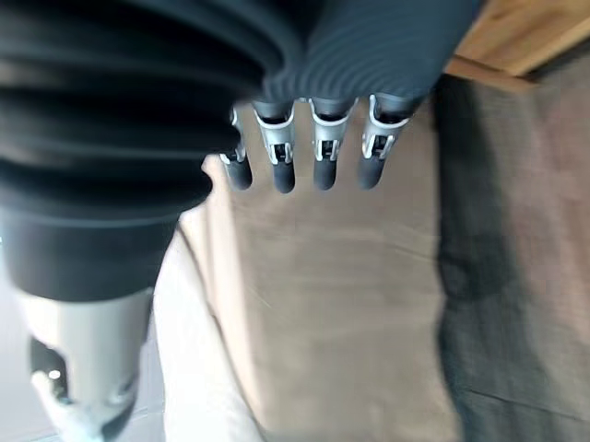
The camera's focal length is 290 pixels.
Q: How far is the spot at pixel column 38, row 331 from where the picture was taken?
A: 78 mm
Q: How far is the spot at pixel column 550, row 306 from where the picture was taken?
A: 498 mm
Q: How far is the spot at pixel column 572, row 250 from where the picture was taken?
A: 470 mm
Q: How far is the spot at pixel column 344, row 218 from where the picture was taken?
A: 433 mm
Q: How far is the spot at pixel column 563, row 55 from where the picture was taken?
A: 457 mm
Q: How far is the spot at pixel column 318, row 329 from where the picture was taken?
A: 412 mm
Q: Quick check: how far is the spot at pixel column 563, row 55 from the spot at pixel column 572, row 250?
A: 315 mm
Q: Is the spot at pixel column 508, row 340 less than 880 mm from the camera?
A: Yes
